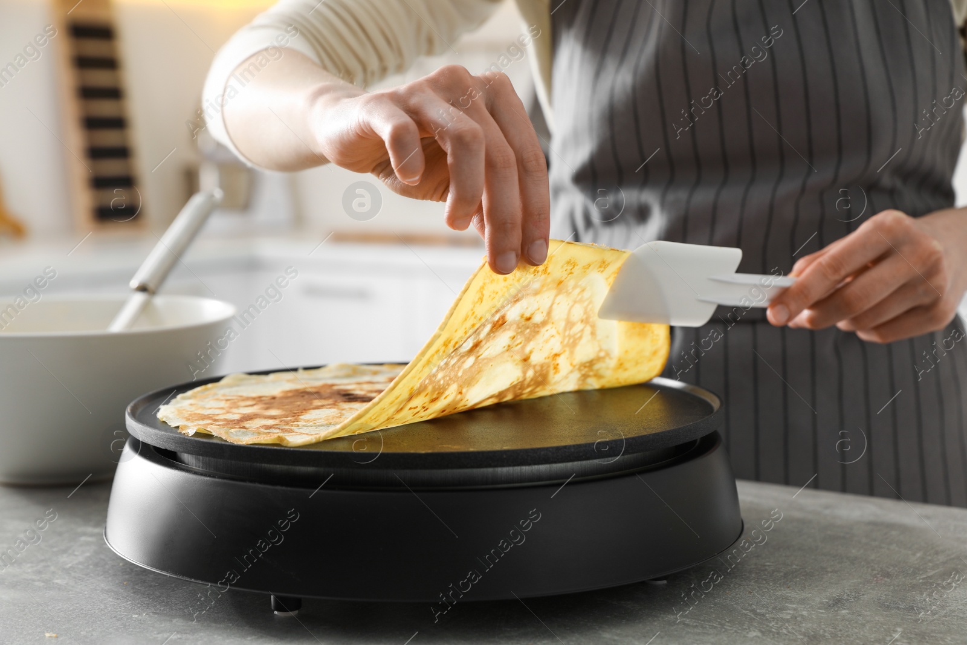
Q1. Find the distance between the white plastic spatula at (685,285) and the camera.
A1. 74 centimeters

